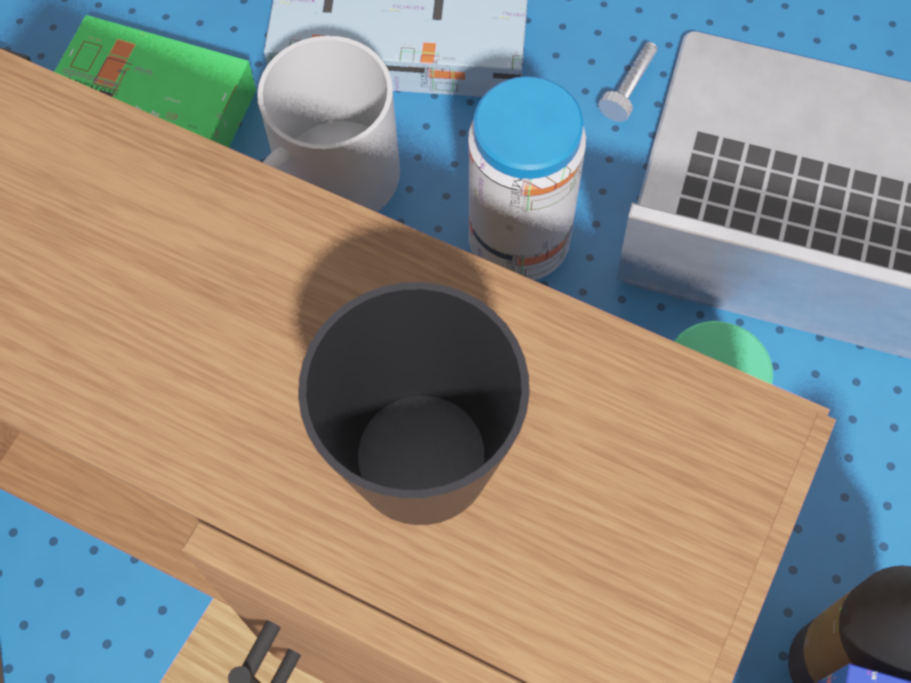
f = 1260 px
**I'm trying to tell which is farther from the camera, the mug at (333, 110) or the jar at (524, 175).**
It's the mug.

**Between the bolt at (618, 100) and the cup at (415, 397), what's the distance?**
approx 43.2 centimeters

**What's the 3D distance the mug at (333, 110) to the jar at (524, 175)?**
I get 22.3 centimeters.

**Which one is closer up, the bolt at (618, 100) or the cup at (415, 397)?**
the cup

**Tell me the distance from the viewpoint to the spot at (516, 265).**
Looks like 84.5 centimeters.

**Depth of the spot at (209, 108) minus depth of the spot at (350, 465)?**
Roughly 37.7 centimeters.

**Which is closest to the camera between the spot at (382, 121) and the spot at (220, 547)?**
the spot at (220, 547)

